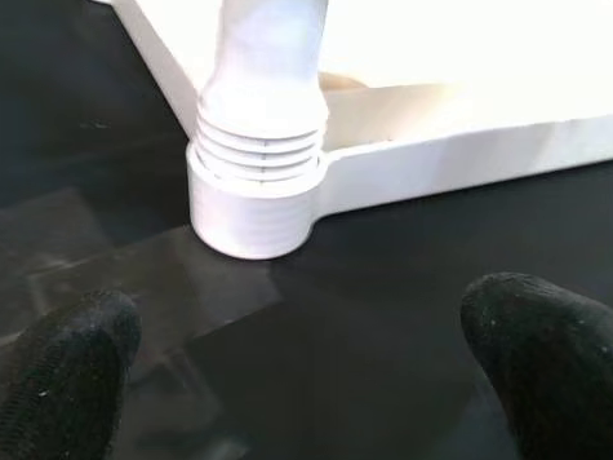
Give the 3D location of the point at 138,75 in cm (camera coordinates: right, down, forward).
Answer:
(-10.9, -10.0, 33.7)

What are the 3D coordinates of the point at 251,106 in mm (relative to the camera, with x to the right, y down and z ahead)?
(-20, -44, 191)

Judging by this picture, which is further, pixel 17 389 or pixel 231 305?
pixel 231 305

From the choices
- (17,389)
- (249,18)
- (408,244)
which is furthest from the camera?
(408,244)

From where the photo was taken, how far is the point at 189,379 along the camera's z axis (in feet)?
0.60

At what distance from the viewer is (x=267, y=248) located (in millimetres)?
227

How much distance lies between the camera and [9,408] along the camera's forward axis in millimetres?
63

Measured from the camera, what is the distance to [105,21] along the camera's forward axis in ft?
1.30

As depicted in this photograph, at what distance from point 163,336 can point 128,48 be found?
24.9 centimetres

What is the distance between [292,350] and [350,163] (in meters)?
0.09

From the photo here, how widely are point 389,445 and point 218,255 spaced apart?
10.4 centimetres

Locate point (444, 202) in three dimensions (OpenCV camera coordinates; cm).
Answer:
(7.2, -1.4, 28.4)

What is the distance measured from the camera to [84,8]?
407 millimetres

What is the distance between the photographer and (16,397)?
0.211ft

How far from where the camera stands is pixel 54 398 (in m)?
0.07

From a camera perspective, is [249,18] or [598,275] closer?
[249,18]

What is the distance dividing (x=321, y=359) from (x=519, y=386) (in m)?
0.12

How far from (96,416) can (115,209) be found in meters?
0.18

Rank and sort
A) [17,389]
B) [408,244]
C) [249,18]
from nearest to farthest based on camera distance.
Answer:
[17,389]
[249,18]
[408,244]

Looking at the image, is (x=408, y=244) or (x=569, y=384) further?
(x=408, y=244)

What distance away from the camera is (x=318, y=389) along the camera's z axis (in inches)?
7.37

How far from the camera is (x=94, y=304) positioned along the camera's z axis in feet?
0.29
